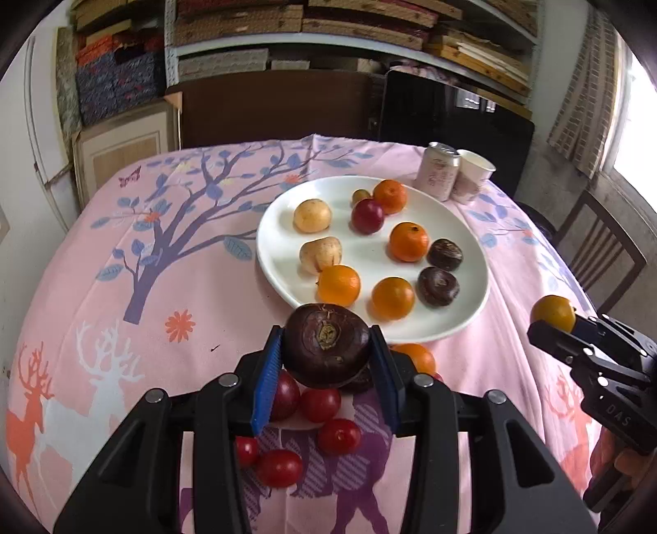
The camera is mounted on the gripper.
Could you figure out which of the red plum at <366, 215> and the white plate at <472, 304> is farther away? the red plum
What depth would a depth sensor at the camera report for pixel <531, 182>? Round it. roughly 42 inches
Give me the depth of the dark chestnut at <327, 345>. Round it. roughly 4 inches
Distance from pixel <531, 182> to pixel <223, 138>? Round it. roughly 67 inches
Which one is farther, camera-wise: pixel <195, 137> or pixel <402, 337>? pixel <195, 137>
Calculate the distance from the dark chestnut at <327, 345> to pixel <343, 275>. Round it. roughly 4 inches
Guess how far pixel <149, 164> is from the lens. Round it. roughly 16 inches
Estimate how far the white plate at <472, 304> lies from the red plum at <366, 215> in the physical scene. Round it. roughly 6 inches
